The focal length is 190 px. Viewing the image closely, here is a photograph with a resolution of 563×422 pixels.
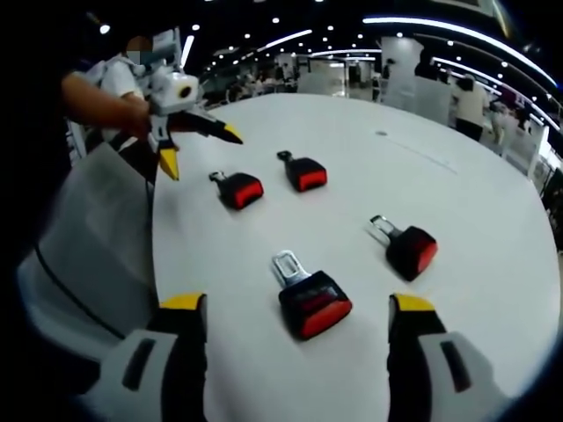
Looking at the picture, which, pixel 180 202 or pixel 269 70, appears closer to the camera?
pixel 180 202

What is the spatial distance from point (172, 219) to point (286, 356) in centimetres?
26.6

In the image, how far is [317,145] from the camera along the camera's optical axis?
416mm

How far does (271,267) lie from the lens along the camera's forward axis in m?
0.189

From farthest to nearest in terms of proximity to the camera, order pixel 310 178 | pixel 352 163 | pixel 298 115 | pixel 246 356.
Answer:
pixel 298 115, pixel 352 163, pixel 310 178, pixel 246 356

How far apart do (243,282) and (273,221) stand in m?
0.091

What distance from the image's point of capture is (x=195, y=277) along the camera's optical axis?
0.186 m

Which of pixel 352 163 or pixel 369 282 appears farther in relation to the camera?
pixel 352 163

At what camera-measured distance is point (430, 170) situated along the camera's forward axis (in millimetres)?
305

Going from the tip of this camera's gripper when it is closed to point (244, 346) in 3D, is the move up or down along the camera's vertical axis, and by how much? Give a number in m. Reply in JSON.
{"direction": "down", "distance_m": 0.052}

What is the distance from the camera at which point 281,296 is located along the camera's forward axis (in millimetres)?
145

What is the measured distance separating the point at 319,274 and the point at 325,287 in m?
0.015

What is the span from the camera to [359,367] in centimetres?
10.5

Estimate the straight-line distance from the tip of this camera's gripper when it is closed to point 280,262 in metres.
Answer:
0.069

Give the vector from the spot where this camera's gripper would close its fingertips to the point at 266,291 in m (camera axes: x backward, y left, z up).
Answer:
(-0.044, 0.025, -0.012)

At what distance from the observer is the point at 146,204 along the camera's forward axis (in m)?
0.335

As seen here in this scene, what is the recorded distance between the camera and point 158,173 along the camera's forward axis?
0.436 m

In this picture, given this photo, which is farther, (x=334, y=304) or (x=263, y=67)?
(x=263, y=67)

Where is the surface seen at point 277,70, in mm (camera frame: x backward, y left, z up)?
(-4464, 338, 4491)

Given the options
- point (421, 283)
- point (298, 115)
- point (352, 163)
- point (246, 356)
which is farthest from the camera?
point (298, 115)

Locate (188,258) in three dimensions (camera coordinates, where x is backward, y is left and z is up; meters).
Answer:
(-0.206, 0.126, -0.054)

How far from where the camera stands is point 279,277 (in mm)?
180

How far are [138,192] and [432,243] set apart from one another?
1.764 feet

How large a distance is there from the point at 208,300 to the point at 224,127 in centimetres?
28.7

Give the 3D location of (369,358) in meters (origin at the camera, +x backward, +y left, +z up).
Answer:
(-0.109, -0.067, -0.118)

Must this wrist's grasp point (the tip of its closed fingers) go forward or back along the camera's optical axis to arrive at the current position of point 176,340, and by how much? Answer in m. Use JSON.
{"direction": "back", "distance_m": 0.066}

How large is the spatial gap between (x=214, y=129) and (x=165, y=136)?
0.327 feet
